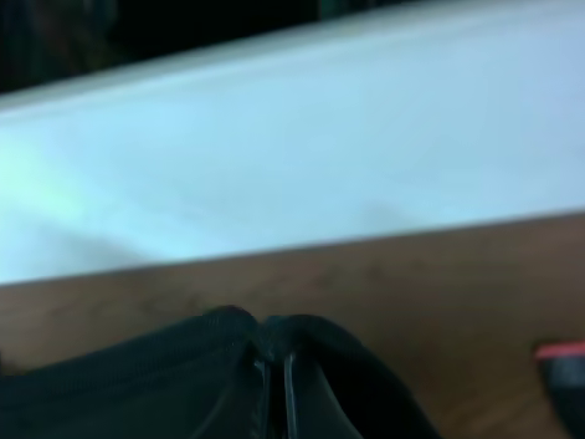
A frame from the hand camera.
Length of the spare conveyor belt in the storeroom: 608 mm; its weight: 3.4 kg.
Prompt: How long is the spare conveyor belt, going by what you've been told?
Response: 608 mm

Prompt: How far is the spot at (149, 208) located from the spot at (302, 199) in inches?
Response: 10.9

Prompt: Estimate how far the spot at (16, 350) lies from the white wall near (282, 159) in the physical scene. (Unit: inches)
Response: 24.2

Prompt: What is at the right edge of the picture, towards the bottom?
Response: It's a dark object with a red or pink strip along its top edge, only partly in view.

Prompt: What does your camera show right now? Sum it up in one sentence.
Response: A blurry close view of a brown, wood-like surface with a broad pale band behind it and dark shapes along the bottom of the frame.

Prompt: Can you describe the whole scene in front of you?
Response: A wide, pale bluish-white band runs across the upper part of the view, with a dark area above it. Below it is a brown, wood-like surface, and a dark form with two rounded tops that meet rises from the bottom edge. Most of the picture is out of focus, and a dark item with a reddish edge is cut off at the right.

